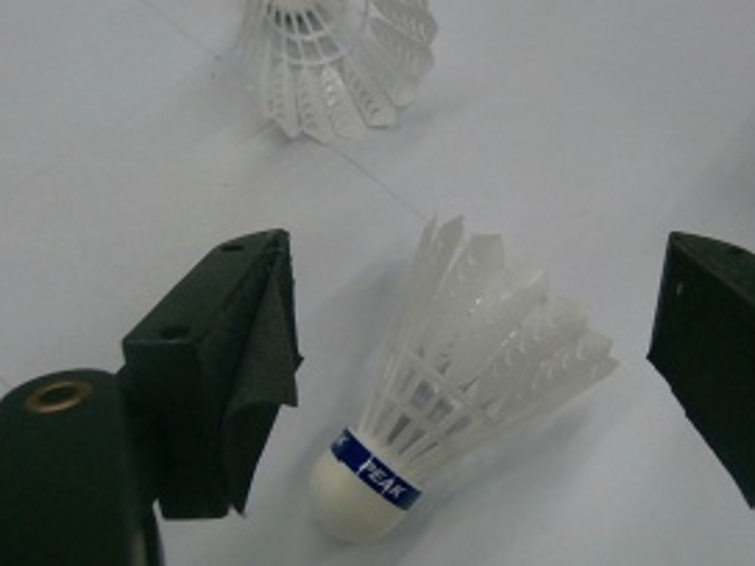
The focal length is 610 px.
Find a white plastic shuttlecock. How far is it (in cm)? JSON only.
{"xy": [335, 34], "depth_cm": 20.9}
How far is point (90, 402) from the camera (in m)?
0.07
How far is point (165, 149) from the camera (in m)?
0.20
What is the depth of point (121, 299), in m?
0.17
